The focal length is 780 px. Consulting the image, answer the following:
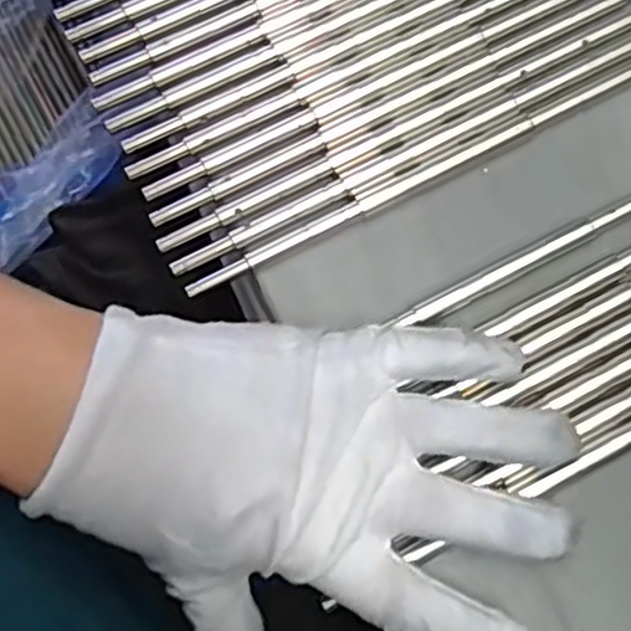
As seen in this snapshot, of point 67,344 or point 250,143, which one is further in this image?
point 250,143

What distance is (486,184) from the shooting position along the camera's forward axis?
29.1cm

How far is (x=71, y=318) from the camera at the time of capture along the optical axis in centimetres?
23.4

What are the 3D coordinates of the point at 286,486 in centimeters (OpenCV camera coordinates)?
(-0.8, 4.9, 24.4)

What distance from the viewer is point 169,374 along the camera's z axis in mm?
236

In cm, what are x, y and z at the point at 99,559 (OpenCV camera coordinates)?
(-6.3, 7.0, 24.9)

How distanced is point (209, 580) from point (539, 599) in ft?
0.374

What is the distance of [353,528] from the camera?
0.254 m

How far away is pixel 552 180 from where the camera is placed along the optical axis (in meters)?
0.291

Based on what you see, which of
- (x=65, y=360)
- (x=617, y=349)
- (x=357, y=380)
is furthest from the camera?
(x=617, y=349)

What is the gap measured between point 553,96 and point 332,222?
0.099 metres

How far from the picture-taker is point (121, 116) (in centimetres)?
29.0

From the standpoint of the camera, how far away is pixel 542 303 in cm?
28.1

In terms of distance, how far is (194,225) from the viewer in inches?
11.29

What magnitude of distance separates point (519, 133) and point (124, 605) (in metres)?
0.207

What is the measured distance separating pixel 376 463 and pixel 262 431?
0.129 feet

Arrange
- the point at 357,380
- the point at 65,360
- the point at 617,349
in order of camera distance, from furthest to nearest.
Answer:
the point at 617,349, the point at 357,380, the point at 65,360

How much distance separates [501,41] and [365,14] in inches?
2.14

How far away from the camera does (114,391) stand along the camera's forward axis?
22.8cm

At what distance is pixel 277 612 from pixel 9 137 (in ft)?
1.929

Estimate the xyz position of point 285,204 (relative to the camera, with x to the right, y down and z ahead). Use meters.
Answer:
(-0.011, -0.042, 0.287)

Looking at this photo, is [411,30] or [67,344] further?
[411,30]
